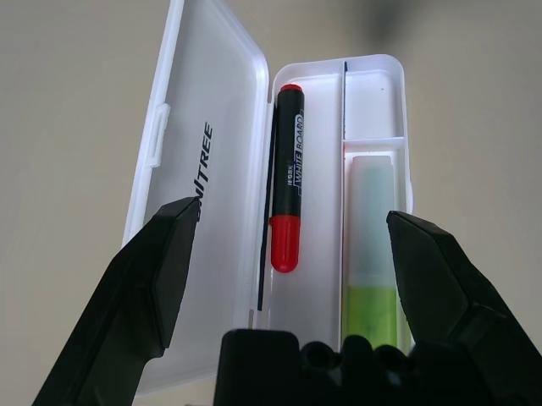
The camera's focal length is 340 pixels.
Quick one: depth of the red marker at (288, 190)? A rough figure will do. Approximately 20 centimetres.
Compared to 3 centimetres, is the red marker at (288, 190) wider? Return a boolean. false
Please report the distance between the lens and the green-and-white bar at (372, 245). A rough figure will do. About 19 centimetres from the camera.
